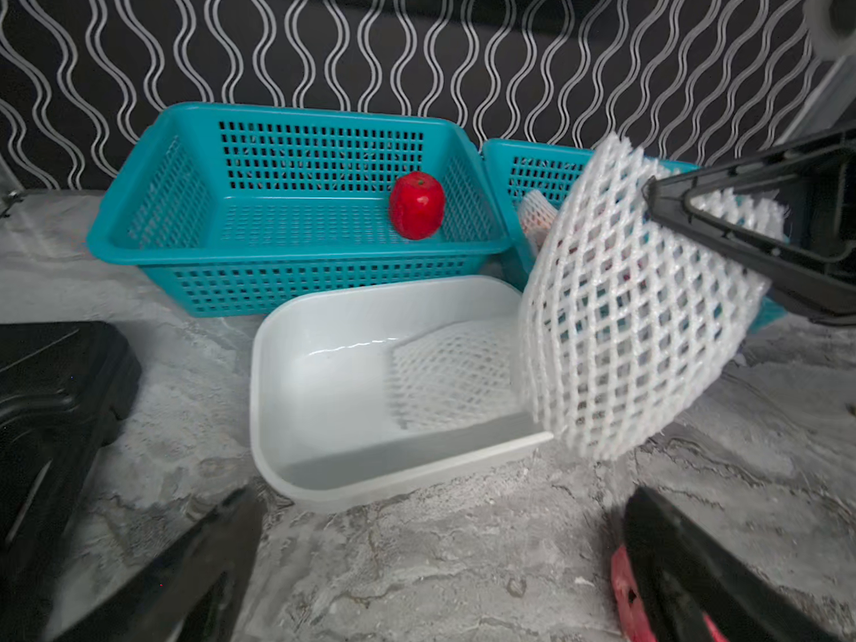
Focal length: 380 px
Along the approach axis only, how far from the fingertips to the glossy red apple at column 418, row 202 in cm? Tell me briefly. Around 40.0 cm forward.
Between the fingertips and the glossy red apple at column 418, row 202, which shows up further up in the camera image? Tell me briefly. The glossy red apple at column 418, row 202 is further up in the camera image.
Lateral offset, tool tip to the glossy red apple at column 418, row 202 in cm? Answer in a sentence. My estimate is 3.4 cm to the left.
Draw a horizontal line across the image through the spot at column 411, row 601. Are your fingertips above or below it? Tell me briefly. In the image, the fingertips are above the spot at column 411, row 601.
